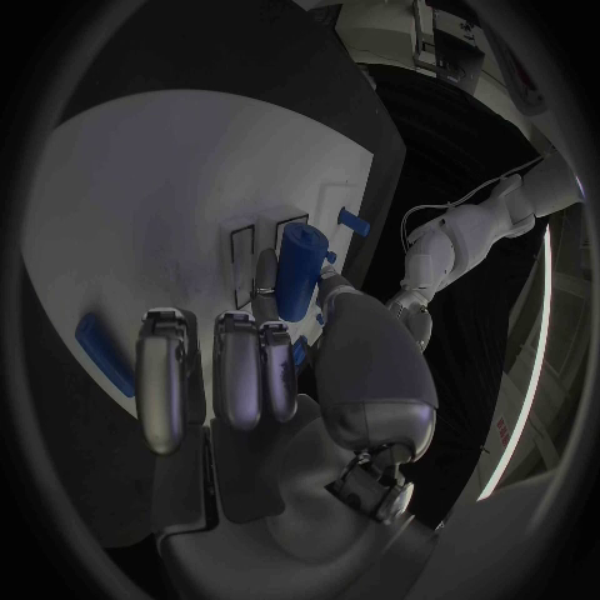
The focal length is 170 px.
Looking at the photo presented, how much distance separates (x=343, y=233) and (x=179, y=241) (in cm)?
23.2

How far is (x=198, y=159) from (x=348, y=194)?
0.198 metres

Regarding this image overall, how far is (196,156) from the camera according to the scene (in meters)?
0.068

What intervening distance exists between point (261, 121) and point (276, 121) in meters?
0.013

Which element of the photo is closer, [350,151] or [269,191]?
[269,191]

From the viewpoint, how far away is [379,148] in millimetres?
242

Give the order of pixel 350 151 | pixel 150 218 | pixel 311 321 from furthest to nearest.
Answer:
pixel 311 321 → pixel 350 151 → pixel 150 218

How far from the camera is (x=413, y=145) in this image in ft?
2.844

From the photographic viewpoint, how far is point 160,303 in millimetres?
84

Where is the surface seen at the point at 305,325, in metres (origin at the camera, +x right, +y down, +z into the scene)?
(0.021, 0.040, 0.313)

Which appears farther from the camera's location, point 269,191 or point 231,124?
point 269,191

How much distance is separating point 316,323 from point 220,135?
1.107 ft

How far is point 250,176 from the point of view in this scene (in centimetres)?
9.9

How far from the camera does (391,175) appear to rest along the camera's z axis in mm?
380

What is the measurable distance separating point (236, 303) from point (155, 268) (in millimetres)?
64

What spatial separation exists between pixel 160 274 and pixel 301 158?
127 mm

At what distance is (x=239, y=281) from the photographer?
121 millimetres

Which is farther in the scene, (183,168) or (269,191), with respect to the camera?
(269,191)

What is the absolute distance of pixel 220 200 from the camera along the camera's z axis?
0.297ft

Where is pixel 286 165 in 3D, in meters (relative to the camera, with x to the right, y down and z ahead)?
(-0.006, -0.084, 0.116)

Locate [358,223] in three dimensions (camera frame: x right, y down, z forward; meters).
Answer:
(0.081, -0.077, 0.198)

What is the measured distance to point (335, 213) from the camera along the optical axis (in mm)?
205

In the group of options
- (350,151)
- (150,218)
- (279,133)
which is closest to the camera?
(150,218)
